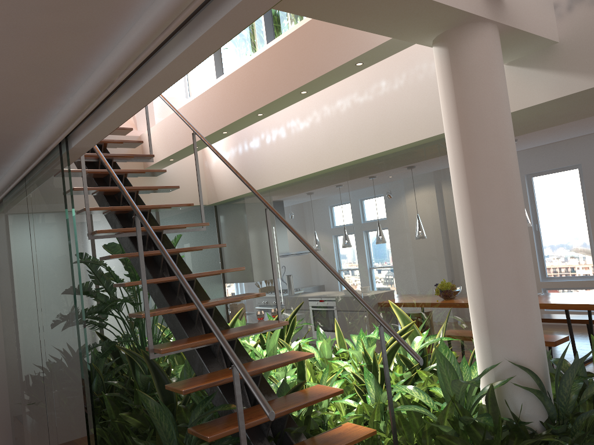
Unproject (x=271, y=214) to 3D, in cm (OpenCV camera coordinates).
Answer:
(-28, -8, 551)

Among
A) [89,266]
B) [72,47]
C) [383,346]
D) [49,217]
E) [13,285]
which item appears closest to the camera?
[72,47]

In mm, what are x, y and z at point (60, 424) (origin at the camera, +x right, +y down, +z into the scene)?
(-1416, 1211, 3081)

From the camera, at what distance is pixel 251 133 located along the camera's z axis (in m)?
5.45

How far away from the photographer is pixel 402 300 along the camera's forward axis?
13.6 feet

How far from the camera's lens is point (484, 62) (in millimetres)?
2494

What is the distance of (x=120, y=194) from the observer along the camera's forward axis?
368 centimetres

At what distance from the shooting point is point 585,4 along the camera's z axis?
282 cm

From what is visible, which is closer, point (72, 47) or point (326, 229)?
point (72, 47)

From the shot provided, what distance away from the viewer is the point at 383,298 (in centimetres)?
432

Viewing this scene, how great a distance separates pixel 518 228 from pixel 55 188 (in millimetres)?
2437

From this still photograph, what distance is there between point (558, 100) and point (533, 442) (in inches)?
75.7

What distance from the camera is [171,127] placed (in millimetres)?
5211

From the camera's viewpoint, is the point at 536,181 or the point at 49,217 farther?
the point at 536,181

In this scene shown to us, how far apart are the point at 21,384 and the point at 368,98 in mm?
3527

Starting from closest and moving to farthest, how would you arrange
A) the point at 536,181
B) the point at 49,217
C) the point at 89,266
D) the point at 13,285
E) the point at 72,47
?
the point at 72,47 → the point at 49,217 → the point at 13,285 → the point at 89,266 → the point at 536,181

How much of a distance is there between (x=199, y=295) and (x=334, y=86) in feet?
7.42

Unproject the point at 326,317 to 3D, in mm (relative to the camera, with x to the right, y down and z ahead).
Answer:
(279, 904, 4902)

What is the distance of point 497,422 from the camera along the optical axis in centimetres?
229

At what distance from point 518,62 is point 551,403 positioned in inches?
77.7

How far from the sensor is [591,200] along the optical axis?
7.29 m

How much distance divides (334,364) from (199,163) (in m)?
3.35

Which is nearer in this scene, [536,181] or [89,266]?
[89,266]
